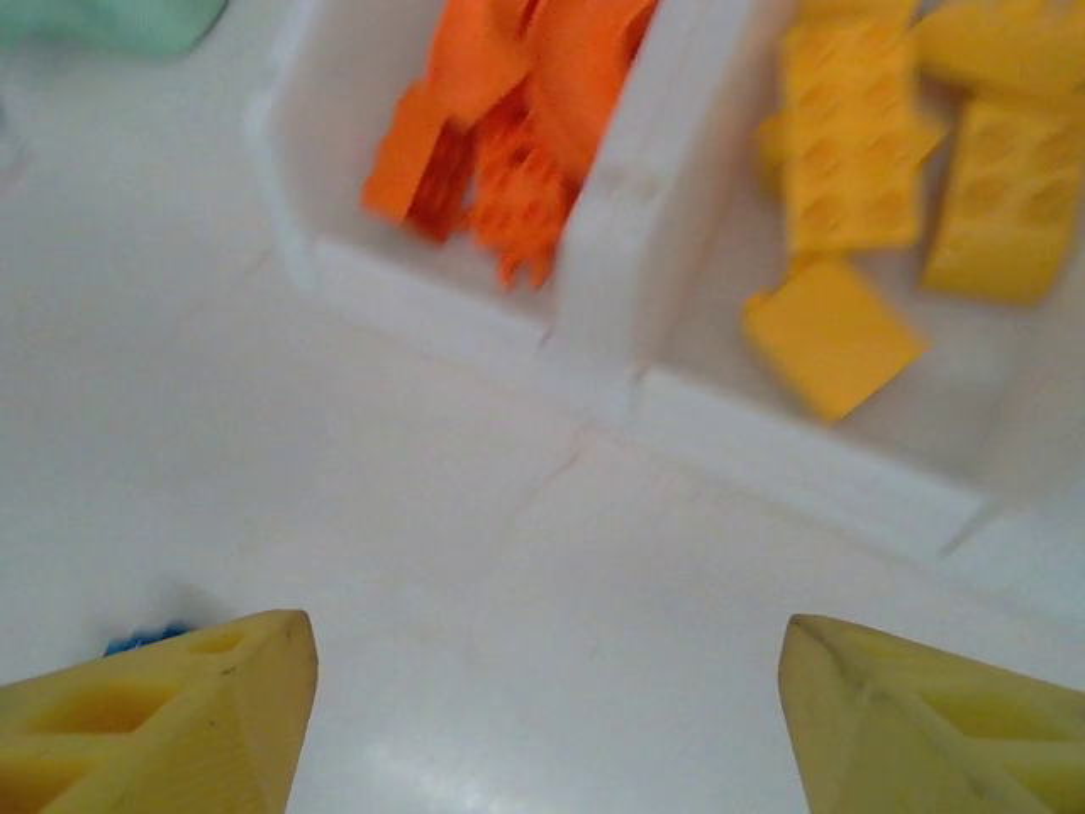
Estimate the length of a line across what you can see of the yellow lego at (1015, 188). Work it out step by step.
Physical span ≈ 5.3 cm
Edge pixels: (988, 299), (1035, 108)
Span in the image = √((1035 - 988)² + (299 - 108)²) = 197 px
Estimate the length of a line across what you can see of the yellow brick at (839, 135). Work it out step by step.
Physical span ≈ 3.2 cm
Edge pixels: (787, 138), (912, 131)
Span in the image = √((912 - 787)² + (138 - 131)²) = 125 px
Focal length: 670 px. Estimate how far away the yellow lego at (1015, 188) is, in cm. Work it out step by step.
Depth = focal length × physical span / span in the image = 670 × 5.3 / 197 = 18.0 cm
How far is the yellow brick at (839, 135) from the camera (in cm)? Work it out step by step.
Depth = focal length × physical span / span in the image = 670 × 3.2 / 125 = 17.2 cm
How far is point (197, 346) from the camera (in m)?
0.29
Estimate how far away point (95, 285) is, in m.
0.31
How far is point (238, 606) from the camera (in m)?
0.27
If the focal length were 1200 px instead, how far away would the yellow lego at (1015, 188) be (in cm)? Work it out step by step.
Depth = focal length × physical span / span in the image = 1200 × 5.3 / 197 = 32.3 cm
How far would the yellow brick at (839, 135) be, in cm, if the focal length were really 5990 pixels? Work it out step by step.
Depth = focal length × physical span / span in the image = 5990 × 3.2 / 125 = 153.3 cm
